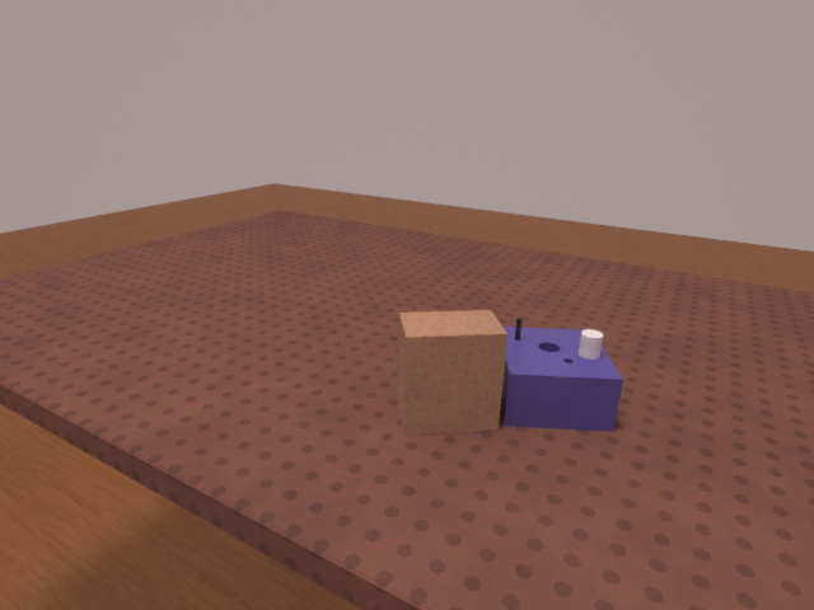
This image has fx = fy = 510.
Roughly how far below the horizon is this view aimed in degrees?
roughly 22 deg
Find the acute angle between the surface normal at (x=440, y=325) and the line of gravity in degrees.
roughly 0 deg
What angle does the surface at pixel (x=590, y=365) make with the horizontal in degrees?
roughly 1 deg
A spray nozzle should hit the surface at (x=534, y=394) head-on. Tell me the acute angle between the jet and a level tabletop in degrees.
roughly 0 deg
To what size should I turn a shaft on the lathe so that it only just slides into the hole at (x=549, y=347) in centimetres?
roughly 1.9 cm
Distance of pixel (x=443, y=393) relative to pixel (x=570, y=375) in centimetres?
roughly 10.1 cm
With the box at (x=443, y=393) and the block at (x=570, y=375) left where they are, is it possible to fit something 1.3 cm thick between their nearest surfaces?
no
